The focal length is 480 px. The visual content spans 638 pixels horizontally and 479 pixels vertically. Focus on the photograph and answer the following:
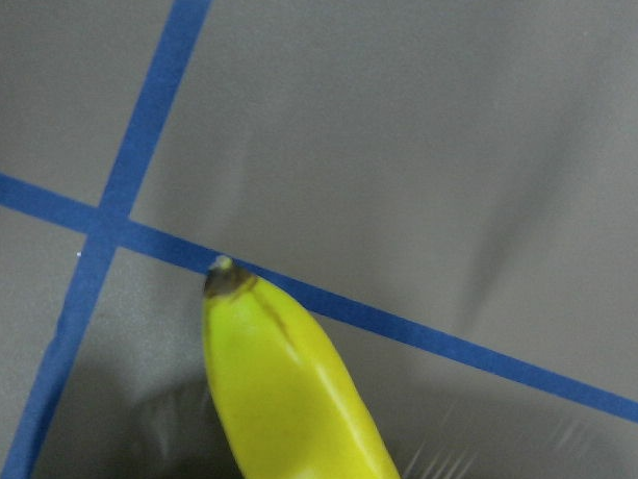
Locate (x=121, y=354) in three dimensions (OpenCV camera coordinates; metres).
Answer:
(-0.072, 0.042, 0.174)

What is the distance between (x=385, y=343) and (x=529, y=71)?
11.5 cm

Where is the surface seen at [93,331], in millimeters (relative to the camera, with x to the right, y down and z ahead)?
(-80, 33, 169)

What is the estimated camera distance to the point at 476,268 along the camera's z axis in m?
0.193

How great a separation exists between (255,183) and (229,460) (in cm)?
11.4

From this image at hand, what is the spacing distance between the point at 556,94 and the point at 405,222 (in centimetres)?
7.3

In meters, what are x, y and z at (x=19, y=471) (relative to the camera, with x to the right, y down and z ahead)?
(-0.113, 0.087, 0.179)

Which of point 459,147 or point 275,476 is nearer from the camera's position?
point 275,476

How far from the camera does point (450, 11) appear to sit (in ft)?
0.530

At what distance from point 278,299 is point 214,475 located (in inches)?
4.45

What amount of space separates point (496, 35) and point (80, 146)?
144 mm

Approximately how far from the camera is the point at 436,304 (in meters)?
0.194

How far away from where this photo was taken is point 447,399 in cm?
20.9

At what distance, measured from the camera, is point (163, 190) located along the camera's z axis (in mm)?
160

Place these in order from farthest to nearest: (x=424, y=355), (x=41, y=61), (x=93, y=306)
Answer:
(x=424, y=355)
(x=93, y=306)
(x=41, y=61)

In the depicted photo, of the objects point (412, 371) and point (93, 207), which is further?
point (412, 371)

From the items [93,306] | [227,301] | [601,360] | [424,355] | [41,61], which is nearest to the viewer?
[227,301]

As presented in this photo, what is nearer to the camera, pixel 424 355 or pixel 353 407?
pixel 353 407

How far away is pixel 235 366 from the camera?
0.413 ft

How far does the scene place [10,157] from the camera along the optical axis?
0.485 feet

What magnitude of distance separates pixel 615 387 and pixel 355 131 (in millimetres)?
177

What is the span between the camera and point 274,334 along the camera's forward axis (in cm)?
12.1

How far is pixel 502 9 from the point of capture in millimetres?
165
